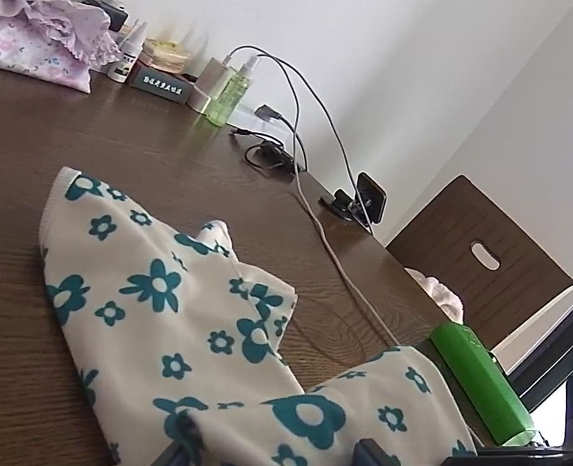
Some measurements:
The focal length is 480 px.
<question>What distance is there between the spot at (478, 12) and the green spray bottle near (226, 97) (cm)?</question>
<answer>77.6 cm</answer>
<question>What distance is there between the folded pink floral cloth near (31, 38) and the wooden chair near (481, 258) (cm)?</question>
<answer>98.5 cm</answer>
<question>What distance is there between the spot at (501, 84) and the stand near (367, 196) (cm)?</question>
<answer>88.9 cm</answer>
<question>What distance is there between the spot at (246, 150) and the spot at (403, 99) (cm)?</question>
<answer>64.2 cm</answer>
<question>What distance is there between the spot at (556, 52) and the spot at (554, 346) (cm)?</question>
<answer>90.9 cm</answer>
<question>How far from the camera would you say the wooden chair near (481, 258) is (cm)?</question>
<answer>105.2 cm</answer>
